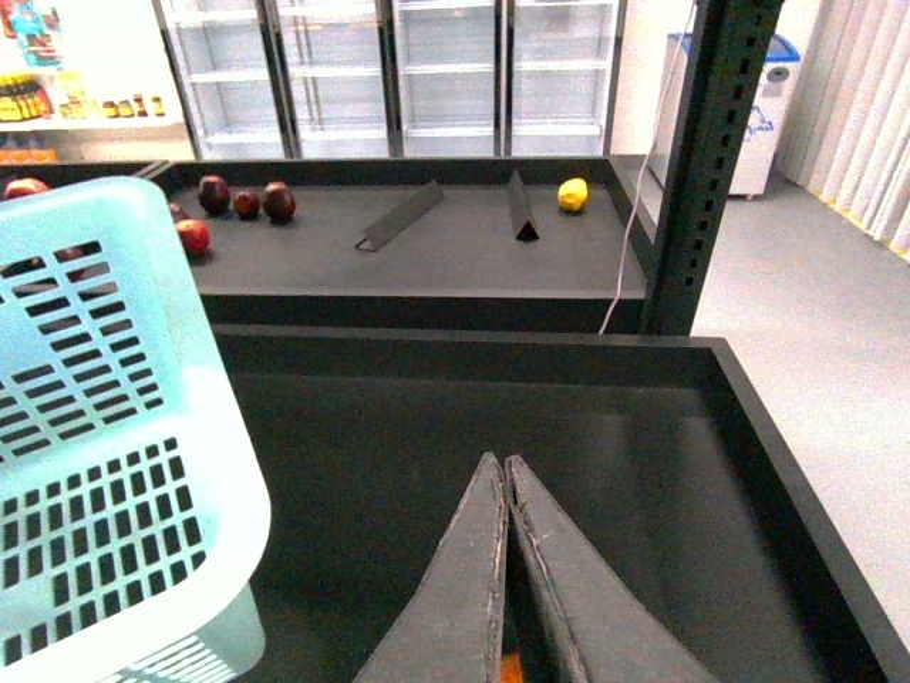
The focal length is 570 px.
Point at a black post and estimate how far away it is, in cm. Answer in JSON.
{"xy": [734, 29], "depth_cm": 55.8}
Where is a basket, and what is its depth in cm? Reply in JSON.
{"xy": [134, 498], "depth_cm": 38.1}
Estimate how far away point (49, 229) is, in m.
0.311
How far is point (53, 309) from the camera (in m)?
0.355
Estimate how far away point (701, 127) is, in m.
0.626
